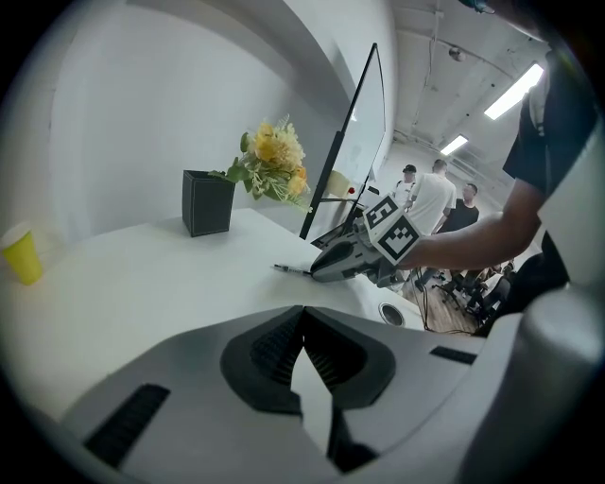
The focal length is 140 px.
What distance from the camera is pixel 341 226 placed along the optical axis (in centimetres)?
324.1

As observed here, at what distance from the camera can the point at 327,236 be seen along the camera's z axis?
2.510 metres

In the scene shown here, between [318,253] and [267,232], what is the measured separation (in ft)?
0.481

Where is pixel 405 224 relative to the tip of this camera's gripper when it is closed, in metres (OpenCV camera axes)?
(0.136, -0.074, 0.064)

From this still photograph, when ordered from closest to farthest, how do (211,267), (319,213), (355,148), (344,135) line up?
(211,267), (344,135), (355,148), (319,213)

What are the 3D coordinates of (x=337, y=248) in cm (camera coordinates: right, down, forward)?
(7.1, 1.9, 28.0)

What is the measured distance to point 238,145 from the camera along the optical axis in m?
0.493

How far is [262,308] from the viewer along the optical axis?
7.22 inches

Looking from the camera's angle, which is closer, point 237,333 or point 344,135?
point 237,333

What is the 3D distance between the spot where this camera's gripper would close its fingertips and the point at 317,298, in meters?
0.134

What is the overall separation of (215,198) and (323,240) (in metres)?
2.141

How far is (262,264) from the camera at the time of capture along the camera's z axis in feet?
0.862

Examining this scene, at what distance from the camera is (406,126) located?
2846 millimetres

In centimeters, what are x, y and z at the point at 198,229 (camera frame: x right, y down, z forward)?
(-21.2, -2.0, 25.1)

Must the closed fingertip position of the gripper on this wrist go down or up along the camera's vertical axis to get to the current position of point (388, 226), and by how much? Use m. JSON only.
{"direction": "up", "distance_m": 0.070}

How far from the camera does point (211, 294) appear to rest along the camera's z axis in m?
0.171

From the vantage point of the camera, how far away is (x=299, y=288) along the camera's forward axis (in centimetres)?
24.0

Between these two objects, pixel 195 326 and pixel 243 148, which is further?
pixel 243 148

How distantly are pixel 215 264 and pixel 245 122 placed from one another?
568 mm

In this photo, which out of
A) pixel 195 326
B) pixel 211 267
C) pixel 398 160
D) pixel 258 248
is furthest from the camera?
pixel 398 160

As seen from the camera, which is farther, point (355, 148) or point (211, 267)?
point (355, 148)

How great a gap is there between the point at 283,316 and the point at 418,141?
5.837 metres

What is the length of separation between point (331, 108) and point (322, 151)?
0.344m

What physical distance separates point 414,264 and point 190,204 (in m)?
0.431

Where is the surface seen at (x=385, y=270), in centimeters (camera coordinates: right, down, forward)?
(13.4, 5.2, 20.9)

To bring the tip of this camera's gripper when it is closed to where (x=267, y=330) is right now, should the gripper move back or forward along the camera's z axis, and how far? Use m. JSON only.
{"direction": "back", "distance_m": 0.043}

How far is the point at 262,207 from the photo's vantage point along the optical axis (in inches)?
32.13
